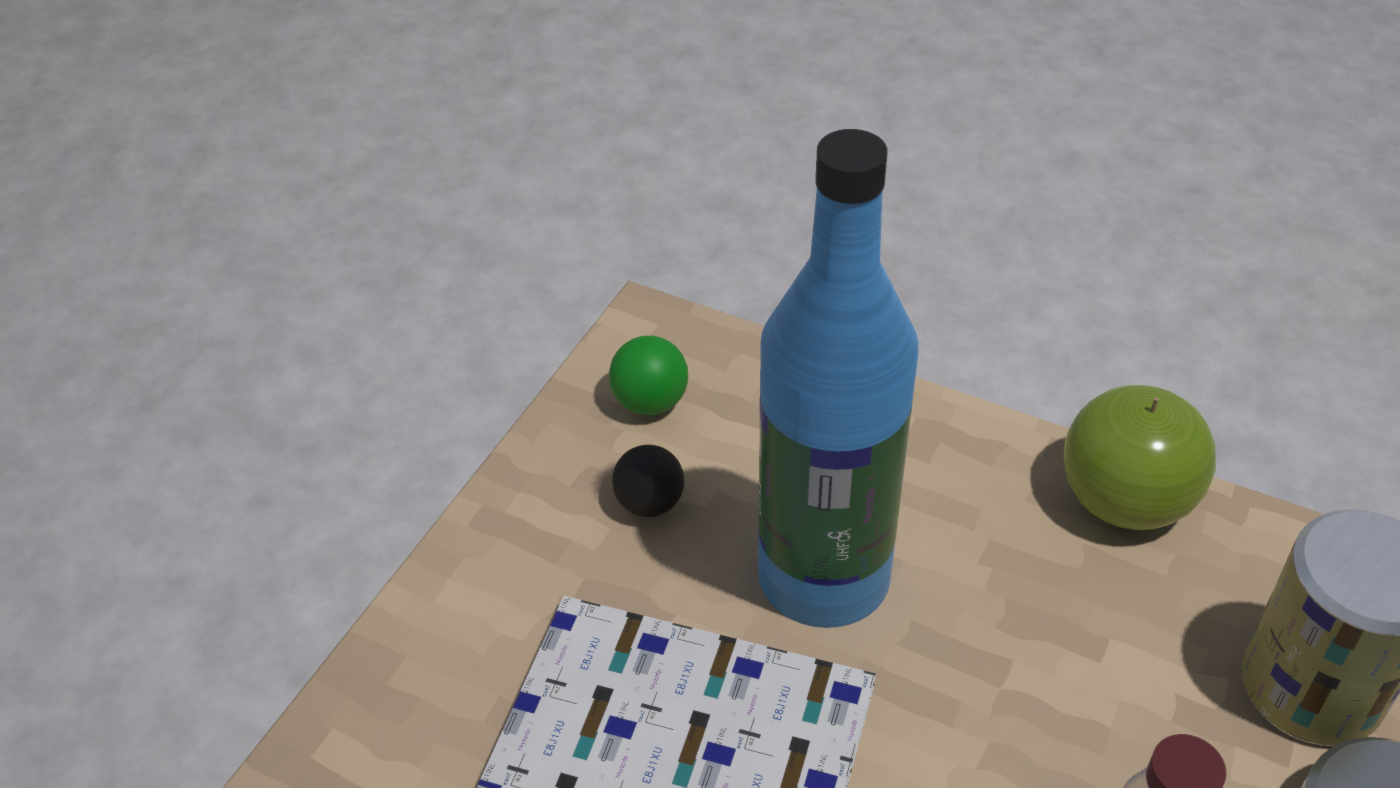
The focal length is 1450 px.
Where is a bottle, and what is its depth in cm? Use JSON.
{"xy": [835, 404], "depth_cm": 67.7}
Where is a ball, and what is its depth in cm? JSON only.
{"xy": [648, 375], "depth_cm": 88.8}
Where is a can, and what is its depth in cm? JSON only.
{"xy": [1331, 631], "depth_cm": 69.0}
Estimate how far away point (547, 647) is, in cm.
79.2
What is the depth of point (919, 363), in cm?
205.3
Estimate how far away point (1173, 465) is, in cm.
79.9
